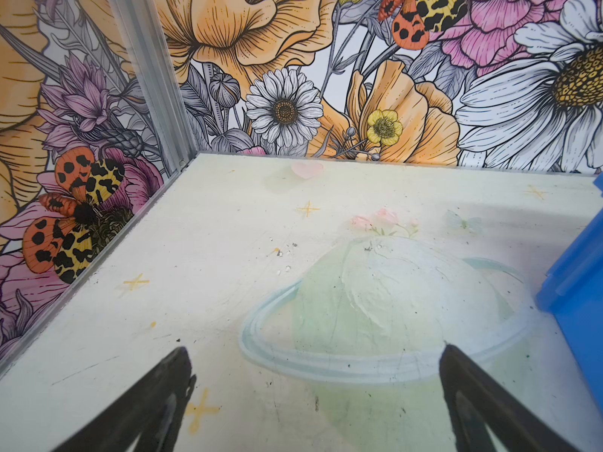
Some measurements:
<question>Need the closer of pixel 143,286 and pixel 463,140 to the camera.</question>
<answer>pixel 143,286</answer>
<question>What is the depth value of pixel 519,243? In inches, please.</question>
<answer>10.8</answer>
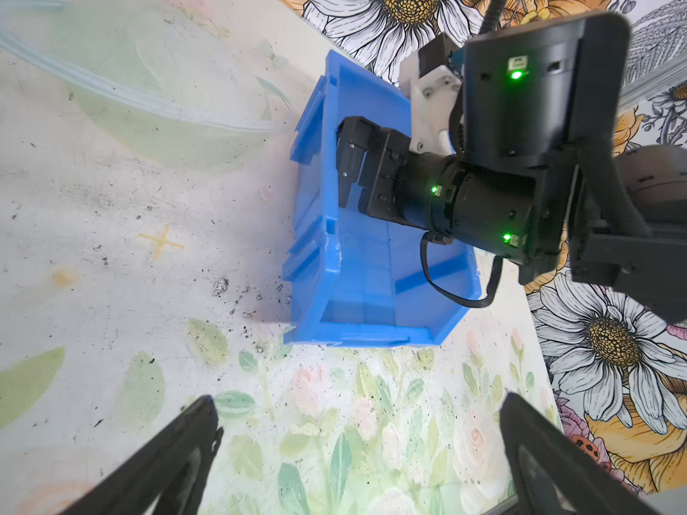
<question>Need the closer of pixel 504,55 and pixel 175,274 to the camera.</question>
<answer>pixel 504,55</answer>
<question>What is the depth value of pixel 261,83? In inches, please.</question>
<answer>15.2</answer>
